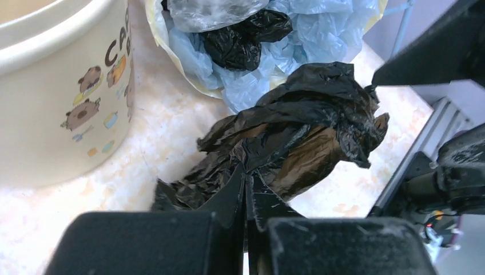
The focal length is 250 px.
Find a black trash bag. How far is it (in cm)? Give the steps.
Position in the image: (231, 42)
Edge pixels: (212, 57), (292, 26)
Span in pixels = sqrt((292 - 212)^2 + (57 - 26)^2) = 86 px
True span: about 11.4 cm
Depth = focal length * true span / span in pixels = 250 * 11.4 / 86 = 33.1 cm
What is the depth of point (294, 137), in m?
0.151
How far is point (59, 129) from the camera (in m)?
0.182
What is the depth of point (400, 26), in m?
0.535
